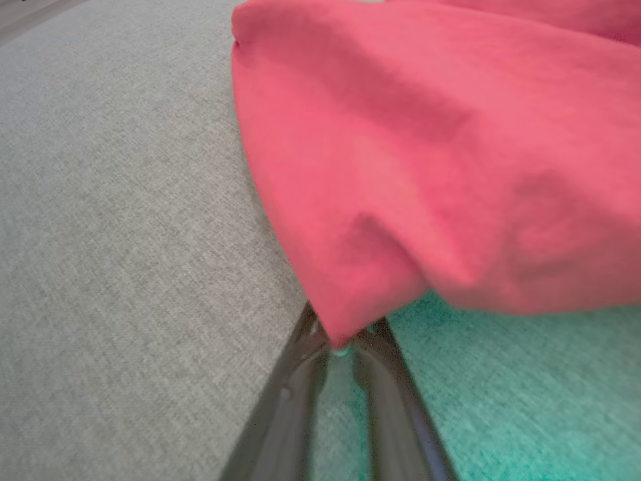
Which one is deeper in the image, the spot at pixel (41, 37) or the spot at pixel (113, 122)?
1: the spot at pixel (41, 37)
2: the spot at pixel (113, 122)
1
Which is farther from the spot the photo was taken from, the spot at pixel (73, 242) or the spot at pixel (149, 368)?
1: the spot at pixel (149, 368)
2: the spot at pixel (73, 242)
2
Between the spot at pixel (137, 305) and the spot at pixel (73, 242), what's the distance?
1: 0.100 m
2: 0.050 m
2
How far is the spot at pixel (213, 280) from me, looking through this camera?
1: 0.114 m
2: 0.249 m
1
